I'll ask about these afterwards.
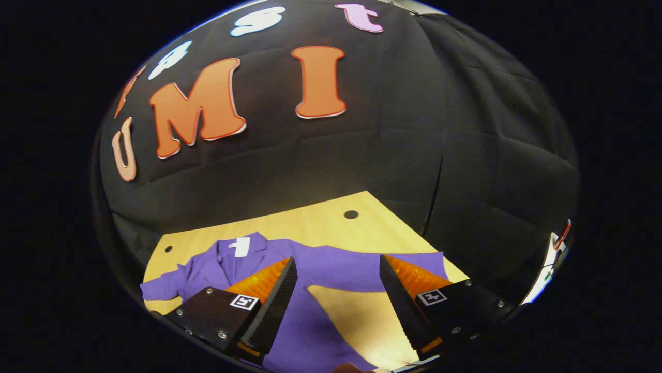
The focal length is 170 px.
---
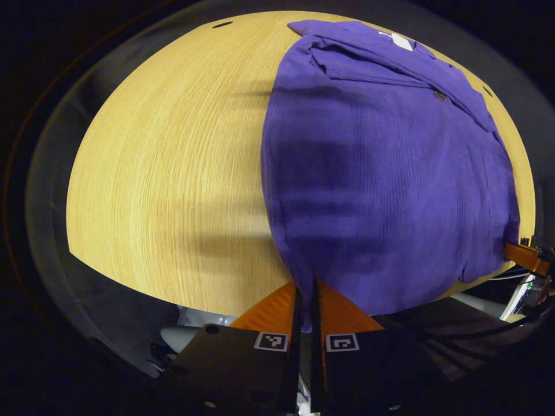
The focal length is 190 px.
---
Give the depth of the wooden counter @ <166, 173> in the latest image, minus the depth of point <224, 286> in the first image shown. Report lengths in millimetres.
-134
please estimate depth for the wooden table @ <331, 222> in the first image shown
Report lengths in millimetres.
574
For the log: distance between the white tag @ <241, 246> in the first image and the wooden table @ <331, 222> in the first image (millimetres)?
329
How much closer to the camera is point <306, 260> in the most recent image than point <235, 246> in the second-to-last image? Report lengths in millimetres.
324
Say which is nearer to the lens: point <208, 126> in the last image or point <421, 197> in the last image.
point <421, 197> in the last image
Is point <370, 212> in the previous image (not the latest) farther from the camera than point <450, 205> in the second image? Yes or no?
yes
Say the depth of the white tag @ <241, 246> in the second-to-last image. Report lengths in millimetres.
466
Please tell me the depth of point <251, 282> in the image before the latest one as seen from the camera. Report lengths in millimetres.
92
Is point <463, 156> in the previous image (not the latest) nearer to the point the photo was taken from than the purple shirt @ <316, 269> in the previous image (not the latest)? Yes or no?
no
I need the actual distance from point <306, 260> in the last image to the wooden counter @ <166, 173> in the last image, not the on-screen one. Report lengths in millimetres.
161
